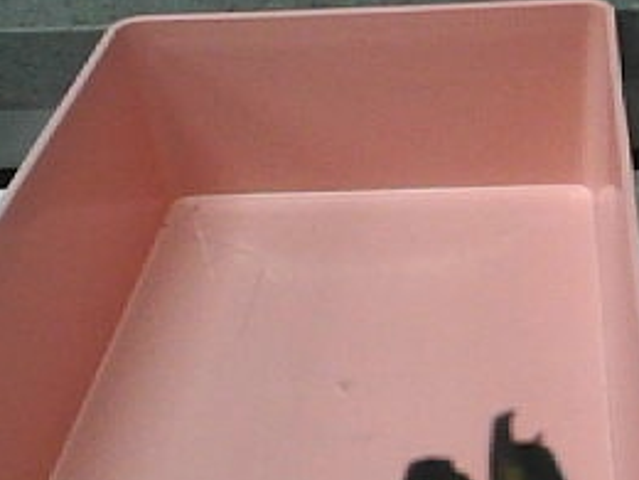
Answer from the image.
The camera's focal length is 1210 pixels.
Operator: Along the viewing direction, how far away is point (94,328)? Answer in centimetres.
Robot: Roughly 53.9 cm.
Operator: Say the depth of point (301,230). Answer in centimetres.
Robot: I'd estimate 60.7 cm.
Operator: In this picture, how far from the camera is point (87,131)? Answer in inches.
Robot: Depth: 21.5 in.
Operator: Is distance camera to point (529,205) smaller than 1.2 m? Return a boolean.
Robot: true
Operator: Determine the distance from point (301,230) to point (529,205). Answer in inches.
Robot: roughly 4.5 in
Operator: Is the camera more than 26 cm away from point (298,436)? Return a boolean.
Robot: true
